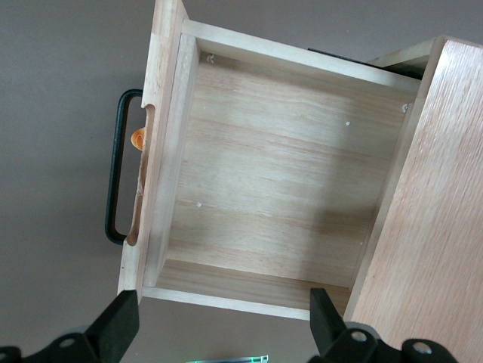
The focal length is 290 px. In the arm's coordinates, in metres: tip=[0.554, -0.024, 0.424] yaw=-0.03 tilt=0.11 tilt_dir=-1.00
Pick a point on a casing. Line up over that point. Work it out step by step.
Casing: pixel (430, 212)
Where the gripper would land: (222, 183)
Gap right in the image ≈ 0.191 m
Gap up in the image ≈ -0.001 m
Image right, in the arm's axes = (cos(yaw), sin(yaw)) = (cos(-0.03), sin(-0.03)) = (1.000, -0.030)
Image up, in the arm's axes = (-sin(yaw), cos(yaw)) = (0.030, 1.000)
Move = gap right × image right + gap up × image up = 0.191 × (1.000, -0.030) + (-0.001) × (0.030, 1.000) = (0.191, -0.007) m
Goal = tip + move = (0.554, -0.024) + (0.191, -0.007) = (0.745, -0.031) m
Distance to move = √(0.191² + (-0.007)²) = 0.191 m
Lined up before moving (within 0.02 m)? 0.191 ≥ 0.02, so no
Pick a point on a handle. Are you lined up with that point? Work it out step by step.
Handle: pixel (115, 167)
Where the gripper would land: (222, 183)
Gap right in the image ≈ -0.109 m
Gap up in the image ≈ 0.034 m
Image right, in the arm's axes = (cos(yaw), sin(yaw)) = (cos(-0.03), sin(-0.03)) = (1.000, -0.030)
Image up, in the arm's axes = (-sin(yaw), cos(yaw)) = (0.030, 1.000)
Move = gap right × image right + gap up × image up = -0.109 × (1.000, -0.030) + 0.034 × (0.030, 1.000) = (-0.108, 0.037) m
Goal = tip + move = (0.554, -0.024) + (-0.108, 0.037) = (0.446, 0.013) m
Distance to move = √((-0.108)² + 0.037²) = 0.114 m
Lined up (within 0.02 m)? 0.114 ≥ 0.02, so no
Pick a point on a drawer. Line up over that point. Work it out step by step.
Drawer: pixel (272, 174)
Where the gripper would land: (222, 183)
Gap right in the image ≈ 0.064 m
Gap up in the image ≈ 0.011 m
Image right, in the arm's axes = (cos(yaw), sin(yaw)) = (cos(-0.03), sin(-0.03)) = (1.000, -0.030)
Image up, in the arm's axes = (-sin(yaw), cos(yaw)) = (0.030, 1.000)
Move = gap right × image right + gap up × image up = 0.064 × (1.000, -0.030) + 0.011 × (0.030, 1.000) = (0.064, 0.009) m
Goal = tip + move = (0.554, -0.024) + (0.064, 0.009) = (0.618, -0.015) m
Distance to move = √(0.064² + 0.009²) = 0.065 m
Lined up before moving (within 0.02 m)? 0.065 ≥ 0.02, so no
